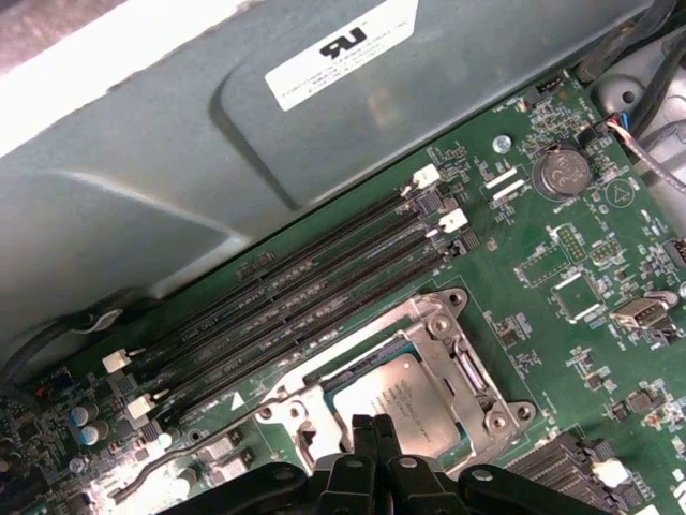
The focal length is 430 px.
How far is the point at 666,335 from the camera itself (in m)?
0.17

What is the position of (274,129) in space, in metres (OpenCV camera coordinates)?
(-0.015, -0.029, 0.091)

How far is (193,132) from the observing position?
7.3cm

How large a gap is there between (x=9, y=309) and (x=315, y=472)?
0.09 m

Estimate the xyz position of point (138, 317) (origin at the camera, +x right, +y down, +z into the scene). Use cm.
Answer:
(-9.0, 2.4, 18.5)

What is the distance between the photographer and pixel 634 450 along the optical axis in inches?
6.98

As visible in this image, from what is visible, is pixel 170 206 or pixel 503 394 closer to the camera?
pixel 170 206

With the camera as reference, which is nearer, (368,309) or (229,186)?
(229,186)

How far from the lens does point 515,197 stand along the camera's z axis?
183 millimetres

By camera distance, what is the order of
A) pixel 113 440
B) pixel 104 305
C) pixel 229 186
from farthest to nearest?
1. pixel 113 440
2. pixel 104 305
3. pixel 229 186

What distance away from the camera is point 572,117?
0.603ft

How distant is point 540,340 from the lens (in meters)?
0.18

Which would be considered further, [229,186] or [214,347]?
[214,347]

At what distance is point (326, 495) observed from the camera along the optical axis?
0.294 ft

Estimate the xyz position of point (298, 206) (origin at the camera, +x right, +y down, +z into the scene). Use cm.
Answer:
(-1.8, -2.2, 16.9)

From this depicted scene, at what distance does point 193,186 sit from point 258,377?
109mm

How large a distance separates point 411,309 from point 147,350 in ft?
0.37

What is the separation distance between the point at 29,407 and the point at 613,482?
0.739ft

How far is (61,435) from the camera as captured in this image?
183mm

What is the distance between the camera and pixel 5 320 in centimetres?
11.9

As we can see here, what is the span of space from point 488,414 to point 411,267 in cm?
6.8

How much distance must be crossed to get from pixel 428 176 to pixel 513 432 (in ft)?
0.36

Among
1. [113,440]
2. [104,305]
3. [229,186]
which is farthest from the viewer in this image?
[113,440]
